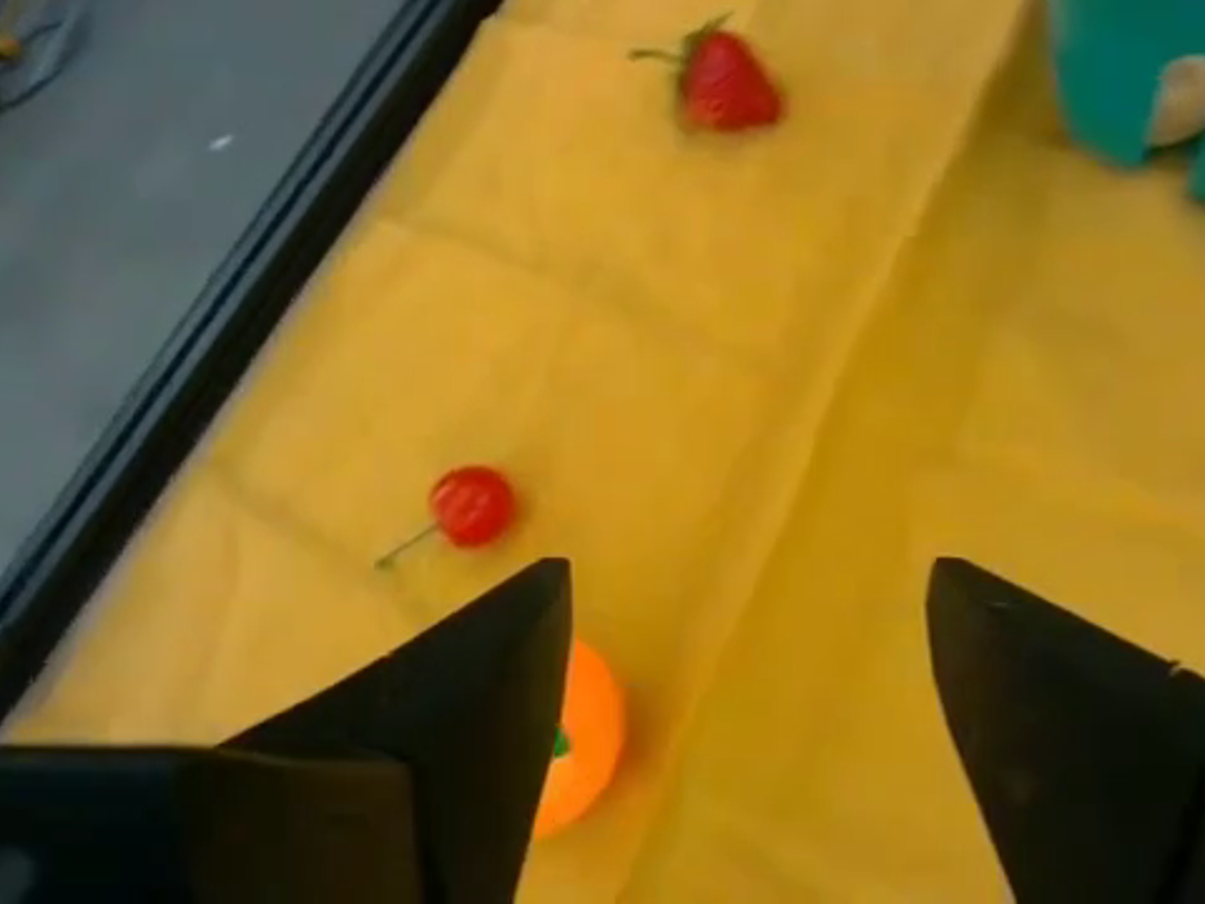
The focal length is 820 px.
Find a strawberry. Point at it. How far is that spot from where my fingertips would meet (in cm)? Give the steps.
Where the fingertips would meet: at (738, 604), depth ≈ 11.0 cm
Strawberry: at (726, 81), depth ≈ 27.8 cm
Forward = object depth - fingertip depth = 27.8 - 11.0 = 16.8 cm
Right of the fingertips ≈ 1.2 cm
Down from the fingertips ≈ -15.0 cm
Straight-line distance = √(forward² + right² + down²) = √(16.8² + 1.2² + (-15.0)²) = 22.6 cm
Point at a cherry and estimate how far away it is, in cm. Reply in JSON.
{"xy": [470, 503], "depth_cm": 24.8}
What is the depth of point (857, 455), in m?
0.238
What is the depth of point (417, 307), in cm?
30.7
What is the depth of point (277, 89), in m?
1.765
